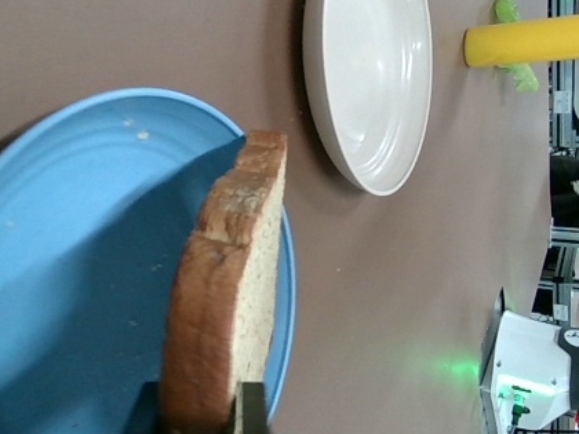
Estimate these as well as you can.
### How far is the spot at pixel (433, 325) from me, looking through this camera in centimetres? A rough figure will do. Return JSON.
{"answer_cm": 62}

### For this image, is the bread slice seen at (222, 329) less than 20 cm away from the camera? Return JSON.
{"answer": true}

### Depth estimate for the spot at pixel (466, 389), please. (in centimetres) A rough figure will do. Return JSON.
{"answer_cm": 79}

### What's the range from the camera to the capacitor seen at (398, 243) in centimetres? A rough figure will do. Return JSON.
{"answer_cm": null}

